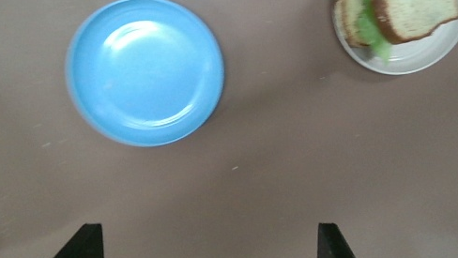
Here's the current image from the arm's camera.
distance left right from fingers to the blue plate at [145, 66]? Reply in plain English. Answer: For the blue plate at [145, 66]: 11.1 cm left.
how far do the fingers have to go forward to get to the blue plate at [145, 66]
Reply in plain English. Answer: 33.2 cm.
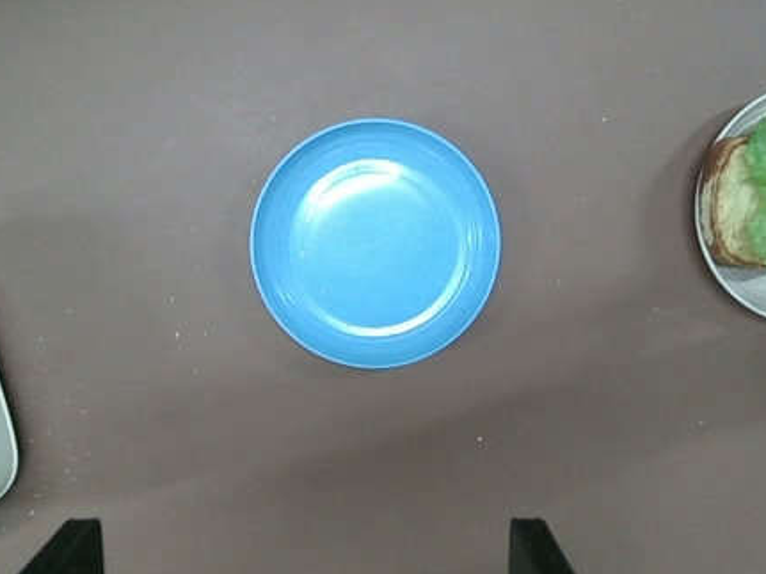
distance left right from fingers to the blue plate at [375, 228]? Reply in plain English. Answer: For the blue plate: 2.9 cm right.
how far do the fingers have to go forward to get to the blue plate
Reply in plain English. Answer: 40.2 cm.
